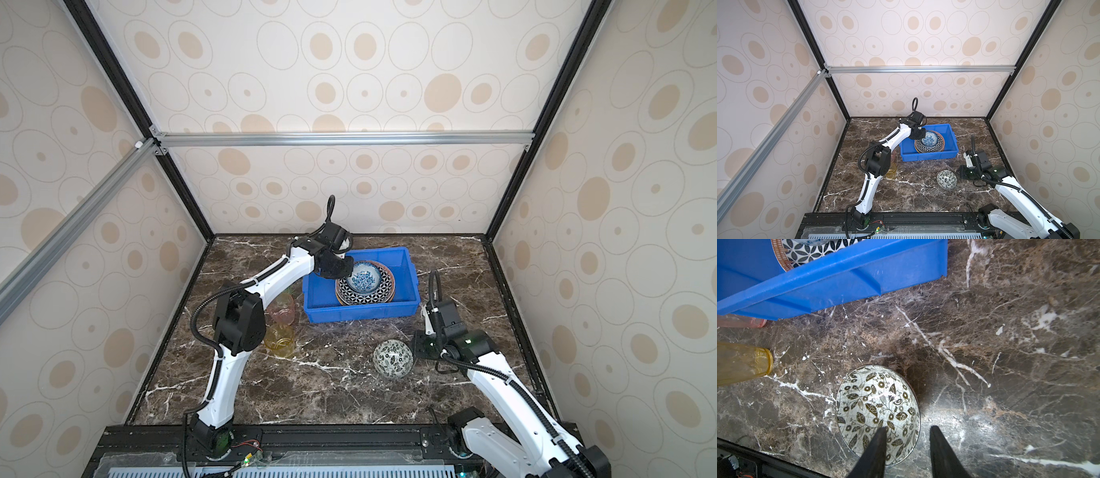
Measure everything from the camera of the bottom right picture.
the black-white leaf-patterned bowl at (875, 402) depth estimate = 21.8 cm.
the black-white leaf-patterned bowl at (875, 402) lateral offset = Left: 5.2 cm.
